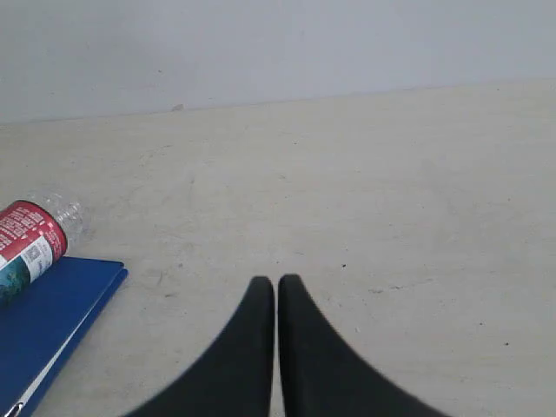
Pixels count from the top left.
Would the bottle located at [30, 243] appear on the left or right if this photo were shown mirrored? right
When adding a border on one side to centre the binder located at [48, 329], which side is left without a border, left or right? right
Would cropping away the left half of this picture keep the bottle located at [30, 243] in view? no
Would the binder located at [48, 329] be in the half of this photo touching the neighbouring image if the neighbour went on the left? yes
